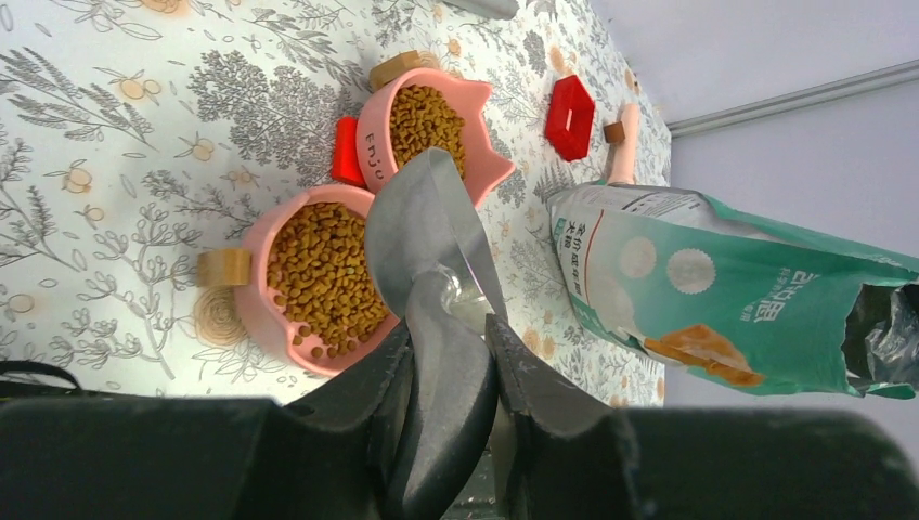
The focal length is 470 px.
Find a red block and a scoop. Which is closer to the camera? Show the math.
Red block: at (569, 138), depth ≈ 61.5 cm
Scoop: at (426, 241), depth ≈ 15.8 cm
Comparison: 15.8 < 61.5
Closer: scoop
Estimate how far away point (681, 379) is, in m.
0.92
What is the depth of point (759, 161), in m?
0.96
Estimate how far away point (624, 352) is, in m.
0.78
